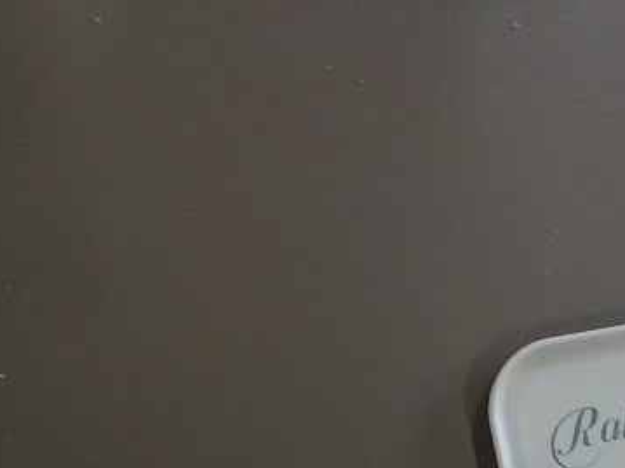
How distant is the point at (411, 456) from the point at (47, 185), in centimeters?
20.8 centimeters
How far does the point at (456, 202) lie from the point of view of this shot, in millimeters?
390 millimeters
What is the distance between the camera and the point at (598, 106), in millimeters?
402 millimeters
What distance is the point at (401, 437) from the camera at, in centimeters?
37.0 centimeters
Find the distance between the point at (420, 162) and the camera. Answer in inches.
15.5 inches
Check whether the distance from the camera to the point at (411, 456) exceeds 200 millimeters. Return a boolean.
true
